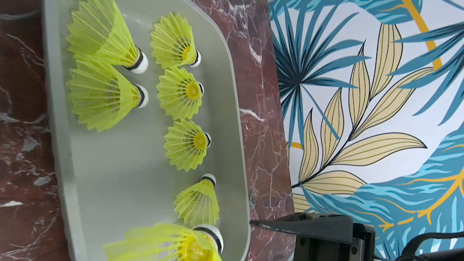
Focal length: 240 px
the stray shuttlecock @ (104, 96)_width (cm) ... 6.3
